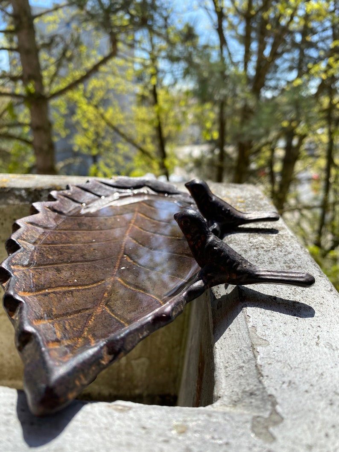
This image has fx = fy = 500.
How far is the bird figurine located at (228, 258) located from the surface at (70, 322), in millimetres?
Around 93 mm.

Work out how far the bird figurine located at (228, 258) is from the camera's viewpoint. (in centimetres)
I'd estimate 28.1 cm.

